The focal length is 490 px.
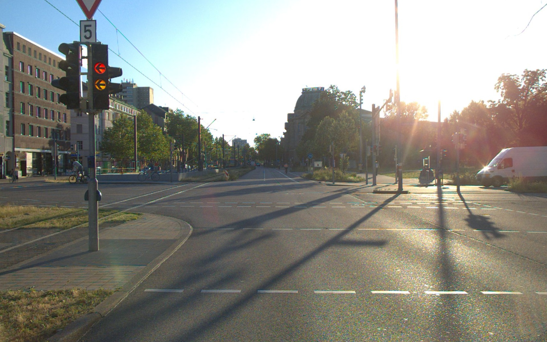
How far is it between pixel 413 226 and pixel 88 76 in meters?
8.33

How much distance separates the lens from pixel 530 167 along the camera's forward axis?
113ft

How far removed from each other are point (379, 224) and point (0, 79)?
7184 cm

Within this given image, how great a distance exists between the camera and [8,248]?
9488 mm

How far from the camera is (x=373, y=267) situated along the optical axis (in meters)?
7.45

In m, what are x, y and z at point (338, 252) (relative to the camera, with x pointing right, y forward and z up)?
(1.15, 8.70, -1.38)

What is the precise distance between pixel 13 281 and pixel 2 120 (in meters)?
73.5

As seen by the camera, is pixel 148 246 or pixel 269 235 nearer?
pixel 148 246

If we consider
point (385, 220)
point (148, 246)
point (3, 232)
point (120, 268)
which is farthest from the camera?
point (385, 220)

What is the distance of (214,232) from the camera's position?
11.3 meters

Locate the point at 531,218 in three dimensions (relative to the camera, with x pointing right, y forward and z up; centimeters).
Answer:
(792, 1486, -139)

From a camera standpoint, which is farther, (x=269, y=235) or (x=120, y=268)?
(x=269, y=235)

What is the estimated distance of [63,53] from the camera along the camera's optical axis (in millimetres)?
8199

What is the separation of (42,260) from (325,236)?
5.56m

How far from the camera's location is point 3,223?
13.2m

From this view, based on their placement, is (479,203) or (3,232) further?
(479,203)

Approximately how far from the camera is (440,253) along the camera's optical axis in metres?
8.71

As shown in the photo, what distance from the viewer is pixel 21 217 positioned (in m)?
14.4

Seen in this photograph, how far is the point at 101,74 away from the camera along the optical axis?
8404mm

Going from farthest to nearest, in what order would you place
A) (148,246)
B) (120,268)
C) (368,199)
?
(368,199)
(148,246)
(120,268)

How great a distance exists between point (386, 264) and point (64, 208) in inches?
521

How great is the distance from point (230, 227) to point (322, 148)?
58225 millimetres

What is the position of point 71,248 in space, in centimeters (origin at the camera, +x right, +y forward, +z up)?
(-371, 904, -136)
